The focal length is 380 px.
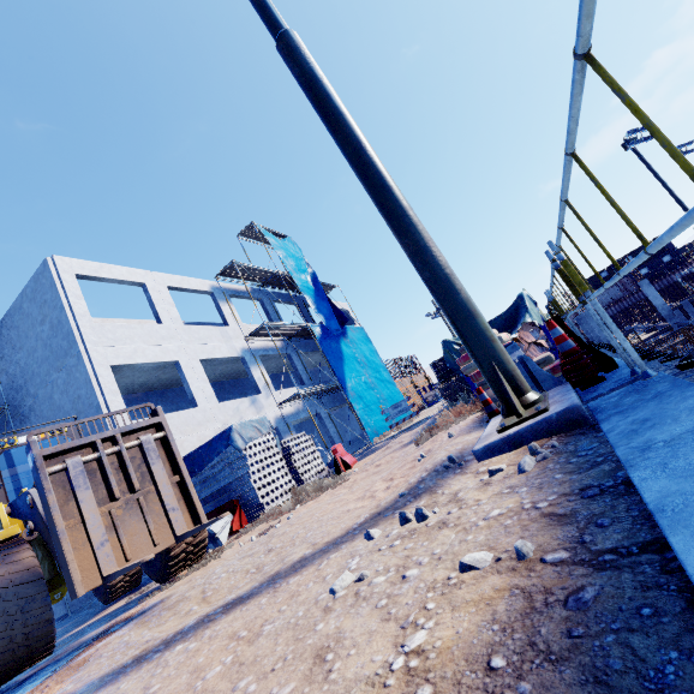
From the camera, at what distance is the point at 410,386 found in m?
36.8

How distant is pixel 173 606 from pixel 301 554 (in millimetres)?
2413

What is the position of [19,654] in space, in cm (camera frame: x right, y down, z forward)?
(-467, 439, 543)

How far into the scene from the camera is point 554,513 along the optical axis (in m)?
1.82

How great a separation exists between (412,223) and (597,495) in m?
3.30

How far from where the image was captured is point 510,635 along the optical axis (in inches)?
46.5

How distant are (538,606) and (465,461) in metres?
2.52

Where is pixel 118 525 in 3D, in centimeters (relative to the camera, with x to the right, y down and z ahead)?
(-328, 255, 546)

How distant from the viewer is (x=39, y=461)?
5.06 m

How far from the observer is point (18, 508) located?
21.9ft

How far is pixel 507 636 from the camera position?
118 centimetres

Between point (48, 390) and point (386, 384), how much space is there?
63.9 feet

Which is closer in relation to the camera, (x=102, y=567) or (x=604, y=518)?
(x=604, y=518)

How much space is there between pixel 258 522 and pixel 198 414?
7392 mm

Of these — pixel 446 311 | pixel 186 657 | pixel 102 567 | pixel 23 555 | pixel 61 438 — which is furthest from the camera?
pixel 61 438

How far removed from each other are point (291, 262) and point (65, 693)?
2375 cm

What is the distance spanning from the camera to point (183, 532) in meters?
5.79

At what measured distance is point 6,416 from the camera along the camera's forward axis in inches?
572

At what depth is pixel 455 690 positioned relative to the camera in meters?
1.09

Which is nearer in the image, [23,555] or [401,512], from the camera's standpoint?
[401,512]

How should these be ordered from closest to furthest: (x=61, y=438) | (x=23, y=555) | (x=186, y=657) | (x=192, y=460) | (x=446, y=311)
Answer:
(x=186, y=657)
(x=446, y=311)
(x=23, y=555)
(x=61, y=438)
(x=192, y=460)

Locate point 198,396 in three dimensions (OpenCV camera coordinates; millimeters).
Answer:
(-6187, 2075, 15914)

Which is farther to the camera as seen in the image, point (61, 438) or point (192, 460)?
point (192, 460)
